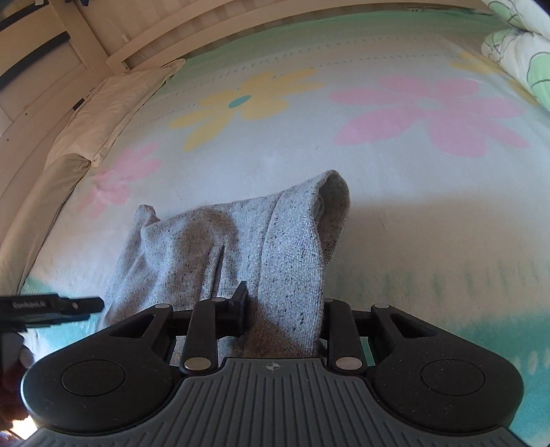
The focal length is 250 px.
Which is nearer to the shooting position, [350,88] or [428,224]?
[428,224]

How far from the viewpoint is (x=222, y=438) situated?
0.118ft

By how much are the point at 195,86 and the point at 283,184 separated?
617mm

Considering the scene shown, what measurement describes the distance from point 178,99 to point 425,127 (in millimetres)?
684

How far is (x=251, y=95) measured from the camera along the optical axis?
0.509 m

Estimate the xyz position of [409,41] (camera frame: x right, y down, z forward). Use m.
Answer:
(0.350, -0.492, 0.460)

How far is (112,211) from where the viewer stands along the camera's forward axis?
44.2 cm

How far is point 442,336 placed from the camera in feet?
0.205

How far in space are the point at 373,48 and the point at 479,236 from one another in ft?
1.768

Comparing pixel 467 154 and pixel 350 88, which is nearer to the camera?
pixel 467 154

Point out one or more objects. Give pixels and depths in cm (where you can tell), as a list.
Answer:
- cream pillow (113, 103): 77.8 cm
- pants (289, 248)
- blanket (413, 213): 22.7 cm

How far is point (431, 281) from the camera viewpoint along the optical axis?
0.186 metres

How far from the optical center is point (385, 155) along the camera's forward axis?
0.280 meters

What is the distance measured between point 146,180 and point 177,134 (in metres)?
0.139

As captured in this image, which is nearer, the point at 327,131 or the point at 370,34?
the point at 327,131

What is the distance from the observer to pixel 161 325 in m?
0.076

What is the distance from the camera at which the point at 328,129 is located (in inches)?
13.62

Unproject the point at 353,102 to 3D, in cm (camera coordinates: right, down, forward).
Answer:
(12.9, -21.0, 36.8)
